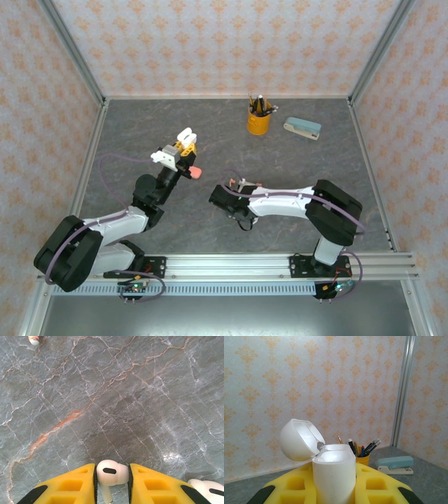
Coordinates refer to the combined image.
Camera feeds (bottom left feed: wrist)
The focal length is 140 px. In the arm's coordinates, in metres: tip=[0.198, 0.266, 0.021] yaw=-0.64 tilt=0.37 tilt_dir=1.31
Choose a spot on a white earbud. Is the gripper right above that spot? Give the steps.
White earbud: at (111, 470)
Going straight down, the gripper lands at: (114, 470)
Offset right in the picture ≈ -0.001 m
Offset up in the picture ≈ 0.004 m
Picture right, in the arm's axes = (cos(yaw), sin(yaw)) = (cos(-0.64), sin(-0.64)) = (0.802, -0.597)
Picture up, in the arm's axes = (-sin(yaw), cos(yaw)) = (0.597, 0.802)
Move = offset right × picture right + offset up × picture up = -0.001 × (0.802, -0.597) + 0.004 × (0.597, 0.802) = (0.002, 0.004) m
New position = tip + move = (0.198, 0.266) + (0.002, 0.004) = (0.200, 0.270) m
Length of the move = √(0.002² + 0.004²) = 0.004 m
Lined up (within 0.02 m)? 0.004 < 0.02, so yes
